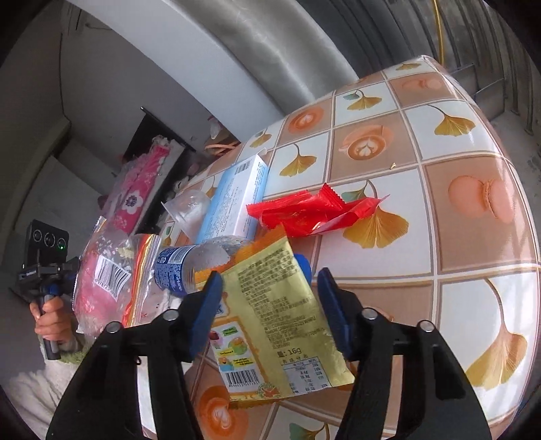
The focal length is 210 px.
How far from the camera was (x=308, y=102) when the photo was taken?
0.58 metres

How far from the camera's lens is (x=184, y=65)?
0.60 meters

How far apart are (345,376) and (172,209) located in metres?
0.26

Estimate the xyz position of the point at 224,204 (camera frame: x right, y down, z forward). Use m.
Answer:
(-0.053, -0.022, 0.247)

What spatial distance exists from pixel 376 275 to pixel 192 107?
75.41 inches

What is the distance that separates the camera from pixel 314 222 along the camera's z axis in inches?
5.99

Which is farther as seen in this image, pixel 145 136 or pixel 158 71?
pixel 145 136

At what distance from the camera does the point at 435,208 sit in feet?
0.38

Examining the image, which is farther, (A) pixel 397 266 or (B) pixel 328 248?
(B) pixel 328 248

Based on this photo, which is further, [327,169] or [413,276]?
[327,169]

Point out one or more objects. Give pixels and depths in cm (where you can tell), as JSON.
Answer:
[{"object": "light-blue box", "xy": [237, 200], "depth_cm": 23.3}, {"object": "grey curtain", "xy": [271, 58], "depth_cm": 48.0}, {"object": "pink floral packet", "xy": [139, 190], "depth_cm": 175.6}, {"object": "table", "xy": [473, 220]}, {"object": "yellow snack packet", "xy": [277, 315], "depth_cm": 9.7}, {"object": "empty plastic bottle", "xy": [189, 267]}]

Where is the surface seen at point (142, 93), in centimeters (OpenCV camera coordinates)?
(-122.8, -126.7, 145.6)

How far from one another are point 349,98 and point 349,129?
0.09 meters

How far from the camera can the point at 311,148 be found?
0.25m

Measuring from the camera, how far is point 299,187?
22.7 cm

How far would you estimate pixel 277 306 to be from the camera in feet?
0.32

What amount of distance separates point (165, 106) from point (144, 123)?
486 millimetres

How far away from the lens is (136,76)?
1.26 metres
